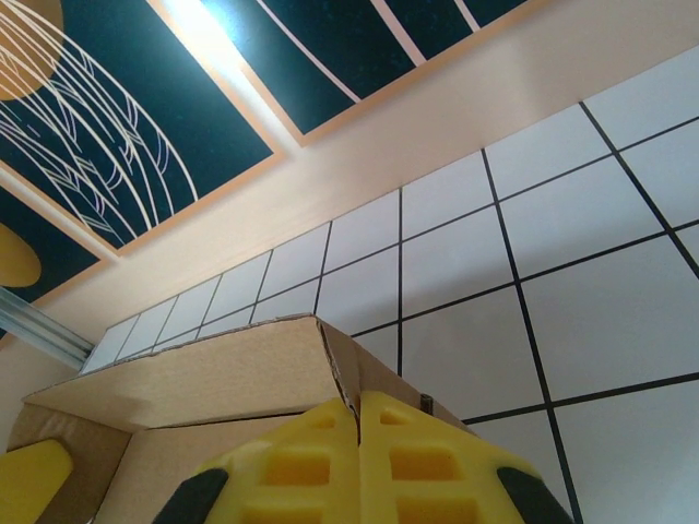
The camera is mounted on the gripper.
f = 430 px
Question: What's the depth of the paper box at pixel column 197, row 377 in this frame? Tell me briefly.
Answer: It's 13.1cm away.

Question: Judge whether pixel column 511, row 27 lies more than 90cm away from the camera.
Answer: no

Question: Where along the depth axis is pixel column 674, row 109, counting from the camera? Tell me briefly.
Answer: Close to 34.2cm.

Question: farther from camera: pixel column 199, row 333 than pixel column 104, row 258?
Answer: no

